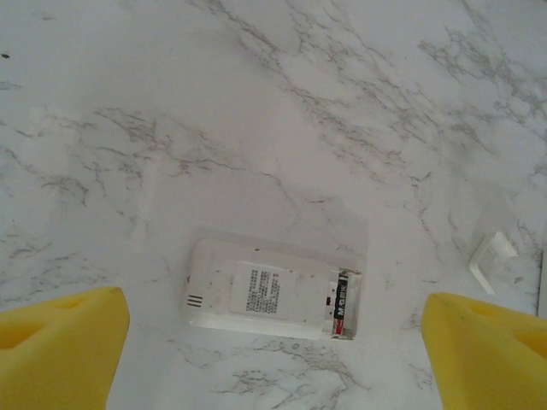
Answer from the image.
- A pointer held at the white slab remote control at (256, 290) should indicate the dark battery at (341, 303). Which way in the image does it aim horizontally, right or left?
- right
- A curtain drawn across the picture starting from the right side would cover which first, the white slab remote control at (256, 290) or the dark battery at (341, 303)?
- the dark battery
